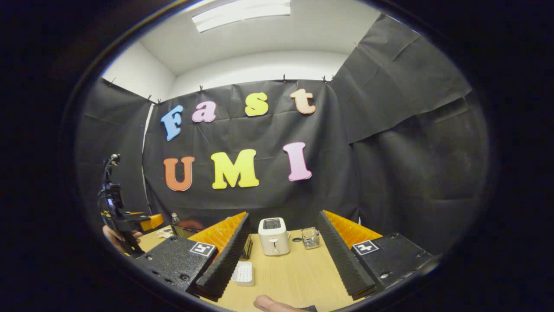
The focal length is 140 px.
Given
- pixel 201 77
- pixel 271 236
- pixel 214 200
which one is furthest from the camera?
pixel 201 77

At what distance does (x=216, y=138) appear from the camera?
1062mm

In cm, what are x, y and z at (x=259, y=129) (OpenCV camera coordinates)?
(-16.0, -26.8, 110.0)

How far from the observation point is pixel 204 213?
92.8cm

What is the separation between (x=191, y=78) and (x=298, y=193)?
2.413 m

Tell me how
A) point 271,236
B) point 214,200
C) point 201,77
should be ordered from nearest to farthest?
point 271,236 < point 214,200 < point 201,77

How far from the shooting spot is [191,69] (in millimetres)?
1647

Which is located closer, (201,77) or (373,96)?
(373,96)

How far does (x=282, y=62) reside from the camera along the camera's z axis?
1543 millimetres

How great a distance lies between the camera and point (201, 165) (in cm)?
100.8

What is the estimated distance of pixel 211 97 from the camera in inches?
42.94

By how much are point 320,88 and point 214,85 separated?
1.077 metres

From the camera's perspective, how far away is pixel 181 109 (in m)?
1.045

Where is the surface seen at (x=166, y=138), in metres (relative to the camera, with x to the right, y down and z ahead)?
(-1.075, -0.223, 1.004)

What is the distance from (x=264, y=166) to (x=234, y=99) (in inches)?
29.08

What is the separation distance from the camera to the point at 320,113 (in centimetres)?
110.0

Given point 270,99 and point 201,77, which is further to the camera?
point 201,77

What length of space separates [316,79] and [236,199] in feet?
5.131

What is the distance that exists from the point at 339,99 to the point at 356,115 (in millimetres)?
324

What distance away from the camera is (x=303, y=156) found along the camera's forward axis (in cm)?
105.0

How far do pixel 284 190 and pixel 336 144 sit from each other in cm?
59.5

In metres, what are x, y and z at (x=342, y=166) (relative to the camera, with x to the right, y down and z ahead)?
(0.509, 0.065, 1.041)
